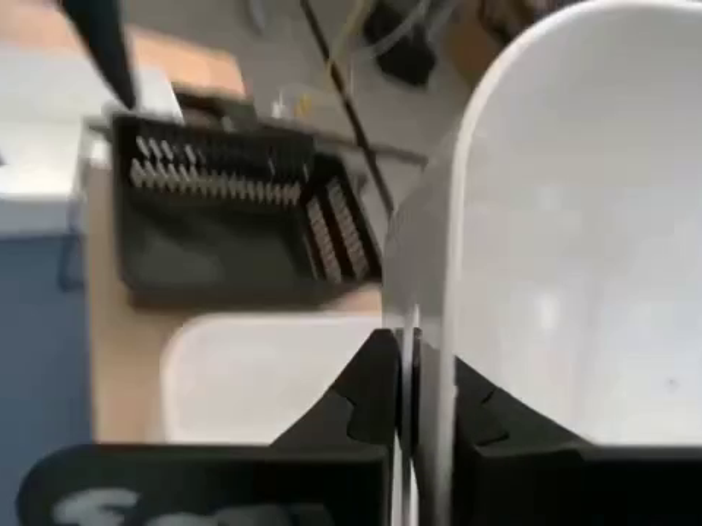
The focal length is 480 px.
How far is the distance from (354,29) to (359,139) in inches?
44.88

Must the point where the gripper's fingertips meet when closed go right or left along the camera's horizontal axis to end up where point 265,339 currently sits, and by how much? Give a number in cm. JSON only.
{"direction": "left", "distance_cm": 4.6}

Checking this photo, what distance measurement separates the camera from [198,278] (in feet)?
0.95

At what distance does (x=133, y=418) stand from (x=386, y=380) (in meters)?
0.20

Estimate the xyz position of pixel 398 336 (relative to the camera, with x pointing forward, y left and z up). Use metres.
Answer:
(0.102, -0.010, -0.016)

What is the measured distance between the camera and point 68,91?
0.41 meters

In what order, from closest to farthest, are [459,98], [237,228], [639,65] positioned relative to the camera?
[639,65] < [237,228] < [459,98]

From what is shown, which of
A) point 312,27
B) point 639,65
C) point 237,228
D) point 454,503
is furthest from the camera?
point 312,27

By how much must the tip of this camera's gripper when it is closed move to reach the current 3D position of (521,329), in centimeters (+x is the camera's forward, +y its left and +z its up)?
(4.2, -4.4, -0.2)

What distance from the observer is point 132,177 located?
287 millimetres

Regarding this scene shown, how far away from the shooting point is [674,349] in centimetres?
16.4

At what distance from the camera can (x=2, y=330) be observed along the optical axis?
0.35m

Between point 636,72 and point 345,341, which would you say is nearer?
point 636,72

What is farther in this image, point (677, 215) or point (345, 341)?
point (345, 341)

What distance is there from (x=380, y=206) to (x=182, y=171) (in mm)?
1890

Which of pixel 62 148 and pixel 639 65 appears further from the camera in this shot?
pixel 62 148

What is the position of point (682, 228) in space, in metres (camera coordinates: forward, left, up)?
(0.156, -0.110, 0.011)

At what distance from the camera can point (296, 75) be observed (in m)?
2.39

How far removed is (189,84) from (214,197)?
36.9 centimetres

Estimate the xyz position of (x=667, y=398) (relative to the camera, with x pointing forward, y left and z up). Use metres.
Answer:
(0.164, -0.110, -0.047)

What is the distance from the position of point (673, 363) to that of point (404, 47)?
3043 mm

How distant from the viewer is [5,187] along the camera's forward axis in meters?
0.34

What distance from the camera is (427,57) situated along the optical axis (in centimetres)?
293.6

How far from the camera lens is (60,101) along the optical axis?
0.40 metres

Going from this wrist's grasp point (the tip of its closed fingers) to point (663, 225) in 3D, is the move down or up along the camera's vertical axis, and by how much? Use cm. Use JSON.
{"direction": "up", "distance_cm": 3.1}

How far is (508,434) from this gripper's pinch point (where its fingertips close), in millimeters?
50

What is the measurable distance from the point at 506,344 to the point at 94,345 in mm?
203
